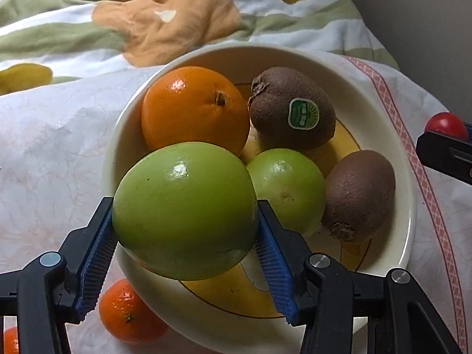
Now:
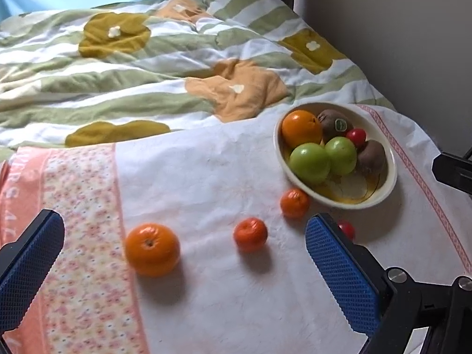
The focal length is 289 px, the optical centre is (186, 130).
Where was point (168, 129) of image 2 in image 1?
[50, 77]
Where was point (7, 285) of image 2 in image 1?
on the gripper
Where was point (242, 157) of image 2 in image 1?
[60, 166]
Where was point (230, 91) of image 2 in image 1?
[154, 18]
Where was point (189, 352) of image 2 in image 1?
out of view
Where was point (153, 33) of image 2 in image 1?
out of view
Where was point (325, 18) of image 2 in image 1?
out of view
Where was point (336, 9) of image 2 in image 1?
out of view
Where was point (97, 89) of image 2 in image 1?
out of view
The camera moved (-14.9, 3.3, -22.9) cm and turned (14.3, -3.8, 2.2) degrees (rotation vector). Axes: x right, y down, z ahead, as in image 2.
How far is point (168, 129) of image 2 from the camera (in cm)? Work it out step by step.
In image 1: (50, 77)
Lens distortion: too large to triangulate
Depth by eye ≈ 67.2 cm
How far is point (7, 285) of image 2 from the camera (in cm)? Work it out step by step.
In image 1: it moves with the camera, so can't triangulate
Depth by eye ≈ 6.3 cm
